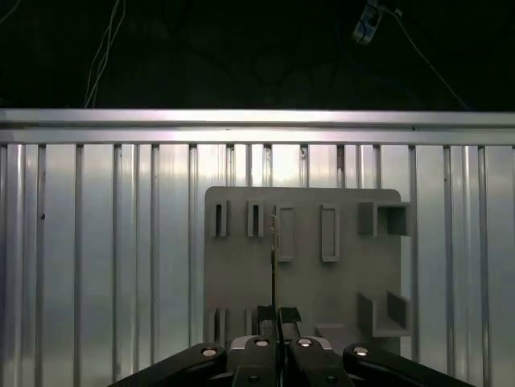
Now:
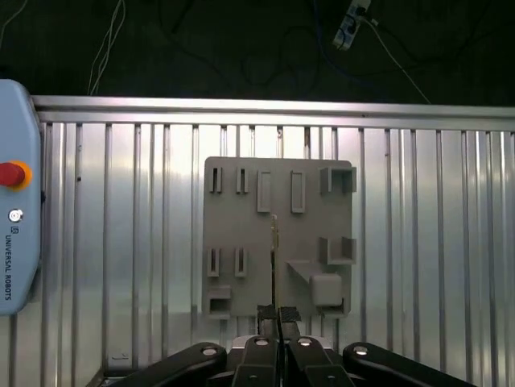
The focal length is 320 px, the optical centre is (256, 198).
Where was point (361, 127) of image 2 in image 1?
[412, 144]
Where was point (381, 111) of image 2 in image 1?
[437, 123]
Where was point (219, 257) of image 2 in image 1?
[225, 322]
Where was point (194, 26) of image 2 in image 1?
[200, 21]
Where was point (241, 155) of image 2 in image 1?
[254, 183]
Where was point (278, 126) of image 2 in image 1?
[302, 145]
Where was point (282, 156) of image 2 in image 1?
[307, 183]
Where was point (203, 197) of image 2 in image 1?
[203, 241]
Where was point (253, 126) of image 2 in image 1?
[268, 145]
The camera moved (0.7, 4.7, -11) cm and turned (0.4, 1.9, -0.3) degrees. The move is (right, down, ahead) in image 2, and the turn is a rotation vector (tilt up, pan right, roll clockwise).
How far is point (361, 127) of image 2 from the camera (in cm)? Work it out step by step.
Match in image 1: (412, 144)
Lens distortion: small
Without the rotation = (412, 144) rotated by (-0.4, -1.9, 0.3) degrees = (399, 148)
Disparity in x = 399 − 361 = 38 px
Pixels from centre = 399 − 256 = 143 px
Depth = (focal length × move right − pixels from centre × move ahead) ÷ disparity = (320 × 0.7 − 143 × (-11)) ÷ 38 = (224 − (-1573)) ÷ 38 = 1797 ÷ 38 = 47.3 cm
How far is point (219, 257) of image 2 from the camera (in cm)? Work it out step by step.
Match in image 1: (225, 322)
Lens distortion: small
Without the rotation = (225, 322) rotated by (-0.4, -1.9, 0.3) degrees = (213, 325)
Disparity in y = 325 − 257 = 68 px
Pixels from centre = 325 − 198 = 127 px
Depth = (focal length × move down − pixels from centre × move ahead) ÷ disparity = (320 × 4.7 − 127 × (-11)) ÷ 68 = (1504 − (-1397)) ÷ 68 = 2901 ÷ 68 = 42.7 cm
